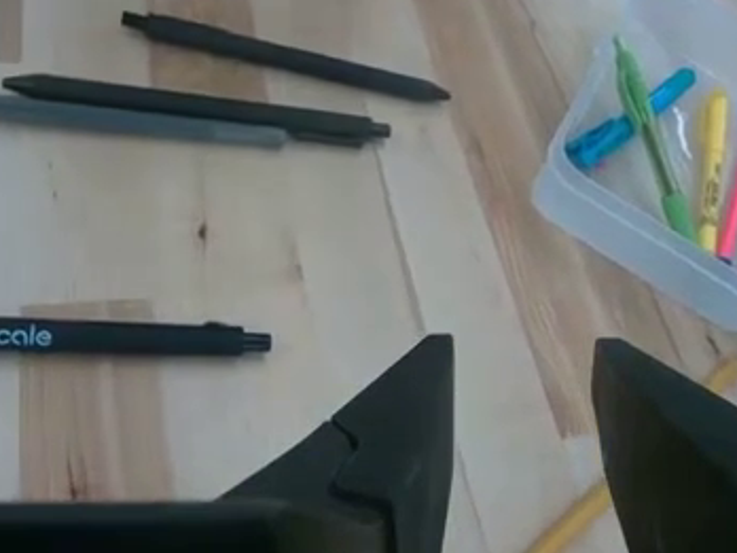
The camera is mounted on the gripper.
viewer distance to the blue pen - 34.6 cm
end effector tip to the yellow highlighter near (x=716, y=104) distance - 35.5 cm
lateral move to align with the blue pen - 6.0 cm right
